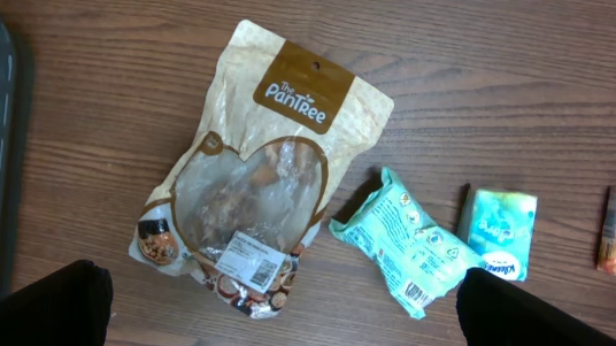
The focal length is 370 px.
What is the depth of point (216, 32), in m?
0.34
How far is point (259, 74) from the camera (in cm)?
31.5
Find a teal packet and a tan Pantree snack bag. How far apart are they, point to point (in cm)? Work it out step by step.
Teal packet: pixel (423, 259), depth ≈ 31.0 cm
Tan Pantree snack bag: pixel (295, 115), depth ≈ 30.6 cm
Difference across the image ≈ 16.0 cm
Depth difference = 31.0 - 30.6 = 0.4 cm
Distance = sqrt(difference across the image^2 + depth difference^2) = sqrt(16.0^2 + 0.4^2) = 16.0 cm
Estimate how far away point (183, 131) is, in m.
0.34
